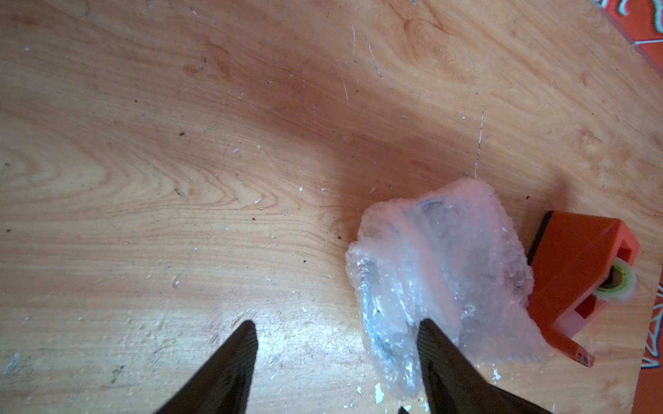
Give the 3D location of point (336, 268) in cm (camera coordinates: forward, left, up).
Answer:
(20.0, -0.3, -5.3)

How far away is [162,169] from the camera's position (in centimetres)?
14.9

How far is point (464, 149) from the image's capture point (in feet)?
0.799

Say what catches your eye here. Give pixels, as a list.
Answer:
- bowl (372, 304)

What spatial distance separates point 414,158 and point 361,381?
0.205 m

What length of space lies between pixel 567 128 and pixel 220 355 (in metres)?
0.440

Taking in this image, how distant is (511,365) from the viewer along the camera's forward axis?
1.001 feet

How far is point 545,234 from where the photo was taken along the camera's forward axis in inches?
11.63

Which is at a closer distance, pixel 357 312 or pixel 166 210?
pixel 166 210

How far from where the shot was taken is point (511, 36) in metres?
0.255

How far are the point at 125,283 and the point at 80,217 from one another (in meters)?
0.045

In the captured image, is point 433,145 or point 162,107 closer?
point 162,107

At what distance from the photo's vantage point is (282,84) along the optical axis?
171 millimetres

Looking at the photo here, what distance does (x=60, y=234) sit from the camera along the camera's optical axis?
0.134 meters

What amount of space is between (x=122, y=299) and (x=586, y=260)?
0.425m

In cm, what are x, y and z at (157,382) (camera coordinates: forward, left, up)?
(15.8, 12.0, -11.6)

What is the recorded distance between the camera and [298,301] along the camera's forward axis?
0.625 feet
